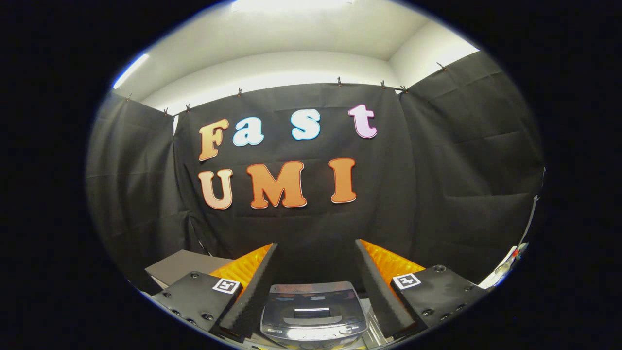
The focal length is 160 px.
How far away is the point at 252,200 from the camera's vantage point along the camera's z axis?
3.157 ft

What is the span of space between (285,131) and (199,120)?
2.631 ft

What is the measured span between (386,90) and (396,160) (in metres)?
0.733

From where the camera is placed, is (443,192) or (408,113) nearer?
(443,192)

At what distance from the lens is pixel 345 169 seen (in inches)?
38.70

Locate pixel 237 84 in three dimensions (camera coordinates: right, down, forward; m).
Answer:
(-0.717, -0.976, 1.048)

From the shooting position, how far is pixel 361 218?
0.975m

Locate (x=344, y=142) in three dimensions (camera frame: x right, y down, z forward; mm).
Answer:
(192, -267, 995)

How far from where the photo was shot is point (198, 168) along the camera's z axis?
95.0cm

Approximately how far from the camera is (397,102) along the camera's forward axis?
3.403 ft

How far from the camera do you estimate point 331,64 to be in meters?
1.110

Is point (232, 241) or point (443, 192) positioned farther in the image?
point (232, 241)

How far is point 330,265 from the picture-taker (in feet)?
3.144

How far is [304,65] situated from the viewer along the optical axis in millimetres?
1091

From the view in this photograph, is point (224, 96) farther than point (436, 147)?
Yes

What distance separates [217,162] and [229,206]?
36.4 cm

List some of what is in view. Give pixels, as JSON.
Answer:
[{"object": "white ceiling", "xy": [301, 29]}, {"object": "washing machine", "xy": [313, 313]}, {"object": "grey box", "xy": [177, 265]}]

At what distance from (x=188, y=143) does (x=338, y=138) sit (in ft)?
3.909
